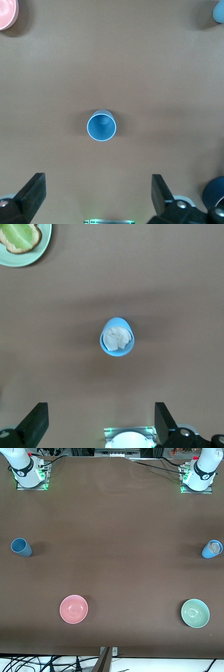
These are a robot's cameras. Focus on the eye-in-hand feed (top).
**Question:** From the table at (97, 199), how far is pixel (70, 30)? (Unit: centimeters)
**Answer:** 58 cm.

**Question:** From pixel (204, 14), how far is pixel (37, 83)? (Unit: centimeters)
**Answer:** 53 cm.

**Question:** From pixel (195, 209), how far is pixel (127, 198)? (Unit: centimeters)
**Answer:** 63 cm.

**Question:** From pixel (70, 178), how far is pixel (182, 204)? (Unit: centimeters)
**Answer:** 61 cm.

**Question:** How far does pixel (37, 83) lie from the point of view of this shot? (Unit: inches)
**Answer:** 22 in.

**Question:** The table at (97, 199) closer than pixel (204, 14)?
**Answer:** No.

